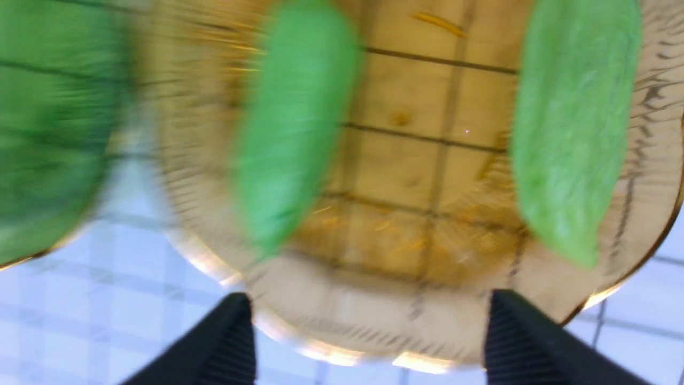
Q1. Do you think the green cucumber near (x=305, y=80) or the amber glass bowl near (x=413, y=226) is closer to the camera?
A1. the green cucumber

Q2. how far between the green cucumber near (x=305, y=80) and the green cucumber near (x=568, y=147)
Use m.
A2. 0.115 m

